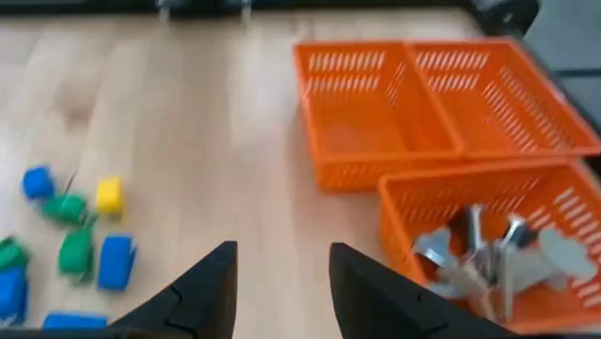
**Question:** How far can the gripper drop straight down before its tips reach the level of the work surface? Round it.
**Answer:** 6 in

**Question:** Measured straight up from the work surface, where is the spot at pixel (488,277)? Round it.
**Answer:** 1 in

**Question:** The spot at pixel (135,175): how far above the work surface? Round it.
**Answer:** 0 in

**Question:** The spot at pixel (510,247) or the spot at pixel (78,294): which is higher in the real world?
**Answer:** the spot at pixel (510,247)

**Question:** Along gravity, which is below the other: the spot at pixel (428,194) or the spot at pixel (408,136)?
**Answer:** the spot at pixel (408,136)

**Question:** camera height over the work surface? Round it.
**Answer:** 10 in

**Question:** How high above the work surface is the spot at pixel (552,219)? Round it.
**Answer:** 1 in

